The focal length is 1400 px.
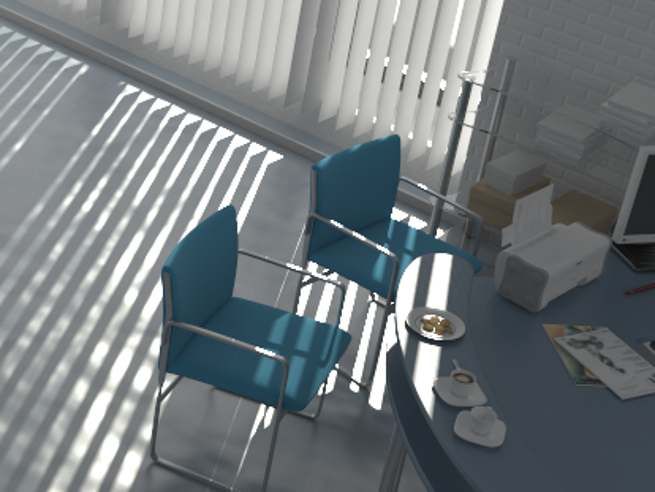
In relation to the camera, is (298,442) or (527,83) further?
(527,83)

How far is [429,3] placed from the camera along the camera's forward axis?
241 inches

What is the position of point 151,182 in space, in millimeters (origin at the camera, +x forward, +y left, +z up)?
(6113, 773, 277)

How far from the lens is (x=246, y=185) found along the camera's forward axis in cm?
624

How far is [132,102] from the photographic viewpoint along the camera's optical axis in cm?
682

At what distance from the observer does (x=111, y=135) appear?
645cm

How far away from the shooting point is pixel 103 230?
5.68m

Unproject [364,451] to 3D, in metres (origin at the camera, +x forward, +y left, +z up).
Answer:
(4.69, -0.12, -0.69)

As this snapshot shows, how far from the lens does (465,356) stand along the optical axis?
3618mm

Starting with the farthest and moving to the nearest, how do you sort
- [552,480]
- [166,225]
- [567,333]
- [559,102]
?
[166,225]
[559,102]
[567,333]
[552,480]

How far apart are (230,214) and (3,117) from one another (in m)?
2.30

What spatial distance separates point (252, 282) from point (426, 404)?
220cm

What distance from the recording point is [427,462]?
3435mm

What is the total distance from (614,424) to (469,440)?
61 cm

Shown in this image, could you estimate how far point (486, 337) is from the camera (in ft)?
13.1

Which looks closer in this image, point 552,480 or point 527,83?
point 552,480

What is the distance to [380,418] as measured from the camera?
192 inches

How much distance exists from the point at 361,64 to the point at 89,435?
2612 millimetres

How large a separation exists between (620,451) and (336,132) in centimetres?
338

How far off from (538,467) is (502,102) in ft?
9.12

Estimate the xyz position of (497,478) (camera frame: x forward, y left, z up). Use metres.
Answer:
(3.19, -0.38, -0.53)

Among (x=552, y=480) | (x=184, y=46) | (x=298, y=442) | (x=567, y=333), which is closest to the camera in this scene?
(x=552, y=480)

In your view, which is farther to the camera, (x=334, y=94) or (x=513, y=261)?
(x=334, y=94)
